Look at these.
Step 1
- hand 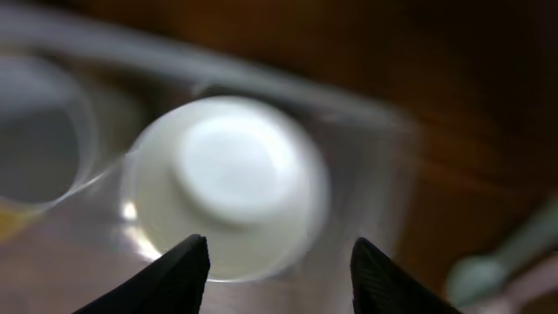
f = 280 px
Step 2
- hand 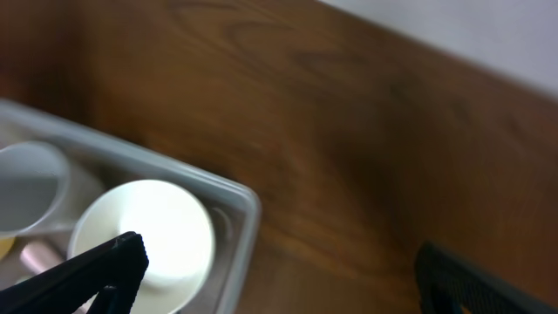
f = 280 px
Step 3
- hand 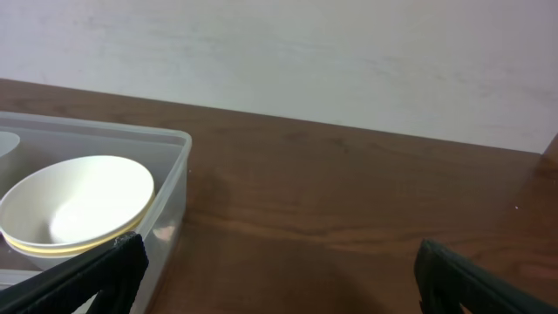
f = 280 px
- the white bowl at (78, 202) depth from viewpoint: 271 mm
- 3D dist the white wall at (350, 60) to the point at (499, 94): 315 mm
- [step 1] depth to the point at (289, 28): 225 mm
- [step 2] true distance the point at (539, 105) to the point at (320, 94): 323 mm
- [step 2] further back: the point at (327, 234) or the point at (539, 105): the point at (539, 105)
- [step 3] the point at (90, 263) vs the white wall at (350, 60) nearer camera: the point at (90, 263)
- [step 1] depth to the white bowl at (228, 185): 235 mm
